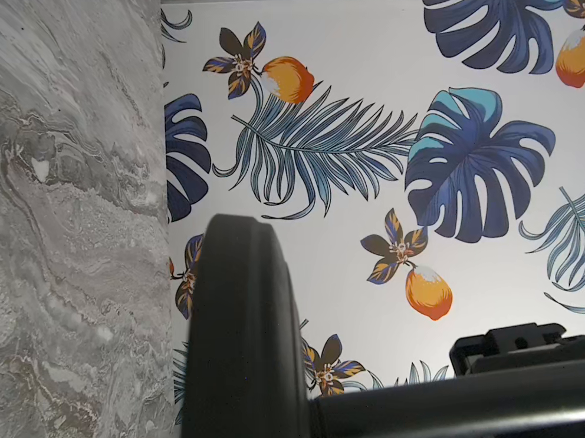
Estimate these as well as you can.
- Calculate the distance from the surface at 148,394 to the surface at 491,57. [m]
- Roughly 0.729 m
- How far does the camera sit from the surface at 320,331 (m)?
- Roughly 0.669 m
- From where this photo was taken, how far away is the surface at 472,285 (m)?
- Roughly 0.661 m
